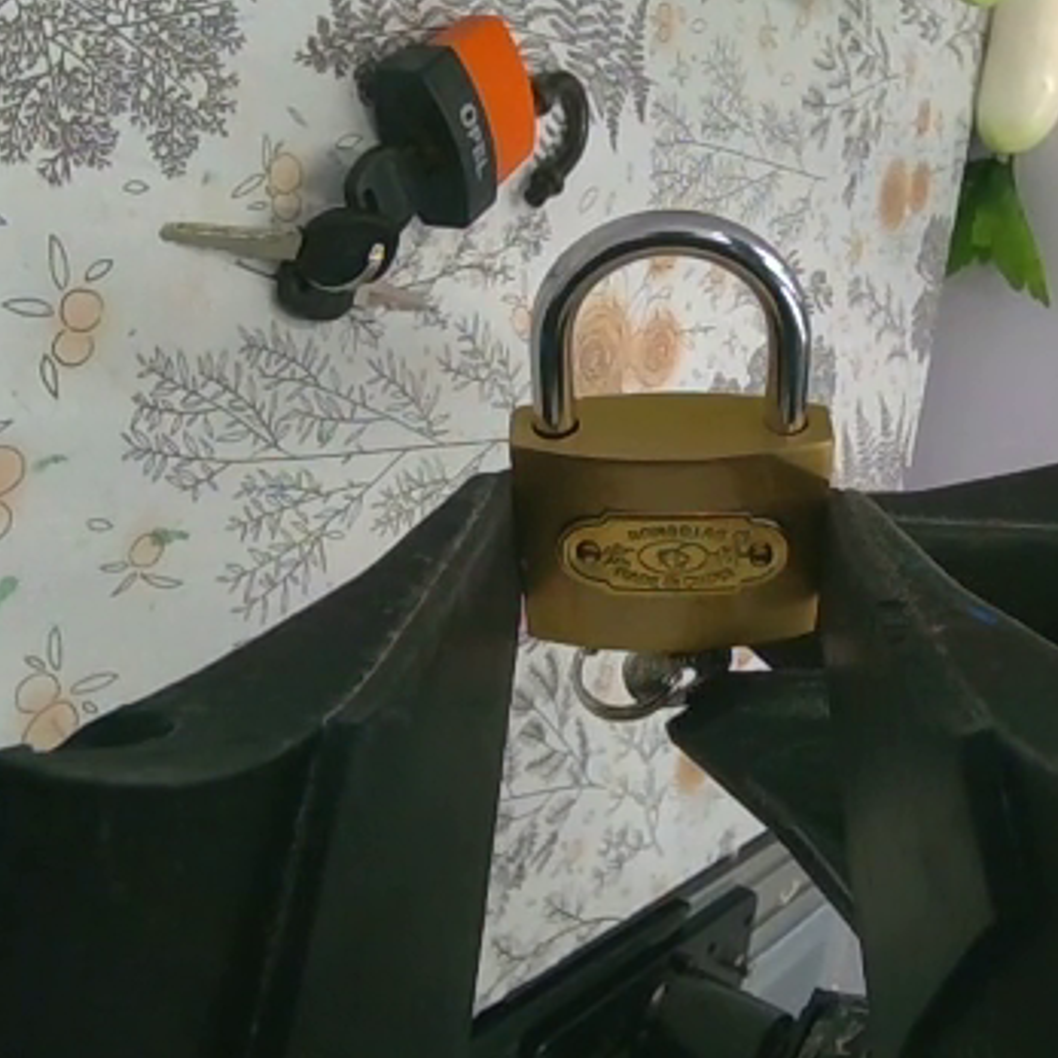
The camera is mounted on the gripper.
**Question:** Would sliding the brass padlock rightward in the image start closing the horizontal gap to the small black-headed key at <333, 251>?
**Answer:** No.

**Question:** Would the claim 'the small black-headed key at <333, 251> sits to the left of the brass padlock from the camera's view' be accurate?
**Answer:** Yes.

**Question:** Consider two claims. First: the brass padlock is farther from the lens than the small black-headed key at <333, 251>. Second: the small black-headed key at <333, 251> is farther from the lens than the brass padlock. Which one is correct, the second claim or the first claim?
**Answer:** The second claim.

